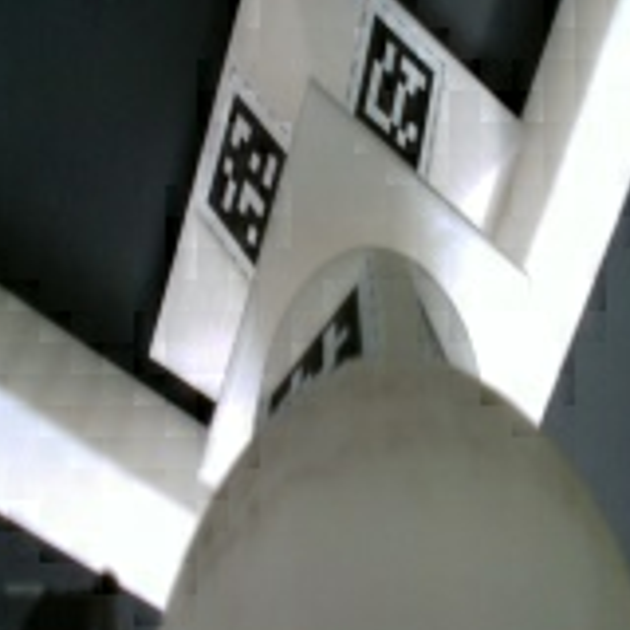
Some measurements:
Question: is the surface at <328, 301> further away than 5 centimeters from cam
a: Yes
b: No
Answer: a: Yes

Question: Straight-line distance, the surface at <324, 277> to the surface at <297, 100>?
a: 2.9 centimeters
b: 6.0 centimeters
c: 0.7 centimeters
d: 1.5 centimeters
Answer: b: 6.0 centimeters

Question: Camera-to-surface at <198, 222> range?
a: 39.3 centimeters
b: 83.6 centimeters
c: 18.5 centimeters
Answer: c: 18.5 centimeters

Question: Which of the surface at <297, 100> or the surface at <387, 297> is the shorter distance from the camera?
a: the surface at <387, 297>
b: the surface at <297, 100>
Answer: a: the surface at <387, 297>

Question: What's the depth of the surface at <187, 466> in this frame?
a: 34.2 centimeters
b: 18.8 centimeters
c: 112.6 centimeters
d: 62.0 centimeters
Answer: b: 18.8 centimeters

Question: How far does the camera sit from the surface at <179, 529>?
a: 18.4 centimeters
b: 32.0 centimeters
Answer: a: 18.4 centimeters

